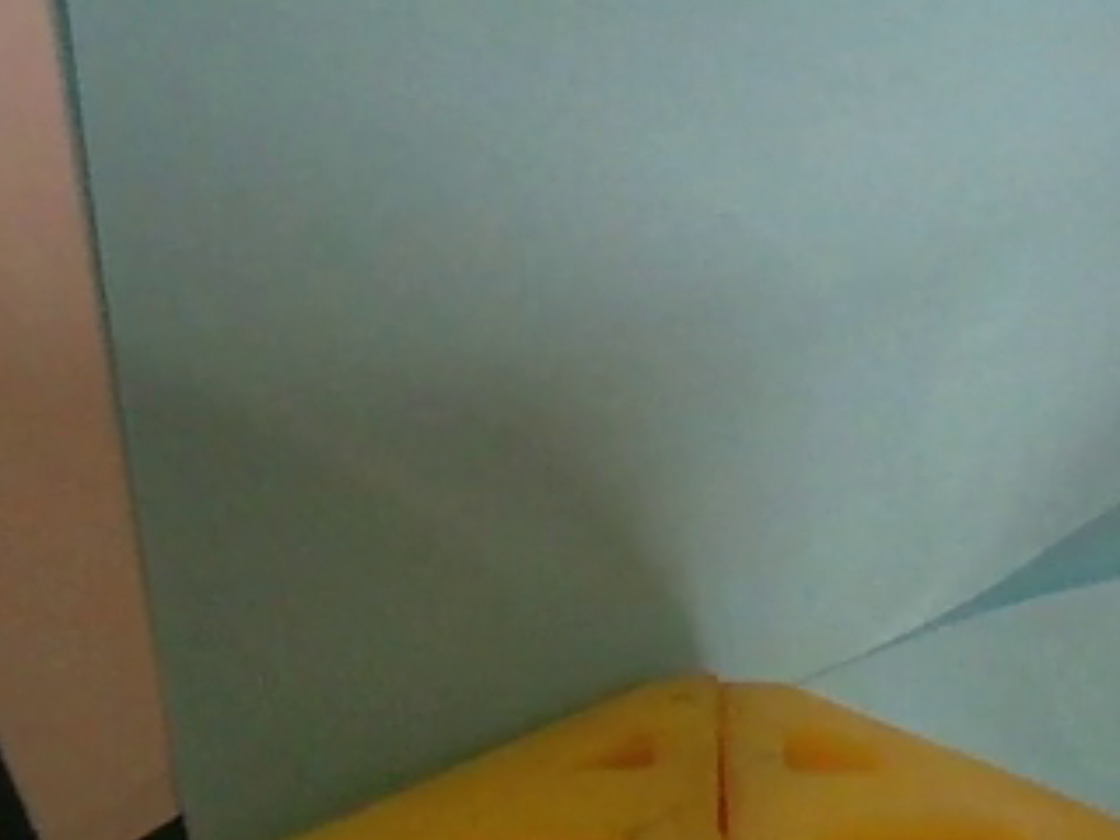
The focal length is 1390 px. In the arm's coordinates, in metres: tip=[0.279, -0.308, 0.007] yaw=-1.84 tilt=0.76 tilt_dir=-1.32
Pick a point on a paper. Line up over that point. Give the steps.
Paper: pixel (617, 33)
Where the gripper would land: (691, 748)
Gap right in the picture ≈ -0.007 m
Gap up in the picture ≈ 0.048 m
Picture right, in the arm's axes = (cos(yaw), sin(yaw)) = (cos(-1.84), sin(-1.84)) = (-0.266, -0.964)
Picture up, in the arm's axes = (-sin(yaw), cos(yaw)) = (0.964, -0.266)
Move = gap right · picture right + gap up · picture up = -0.007 · (-0.266, -0.964) + 0.048 · (0.964, -0.266) = (0.048, -0.006) m
New position = tip + move = (0.279, -0.308) + (0.048, -0.006) = (0.327, -0.314) m
Distance to move = √(0.048² + (-0.006)²) = 0.048 m
Lined up before moving (within 0.02 m)? 0.048 ≥ 0.02, so no
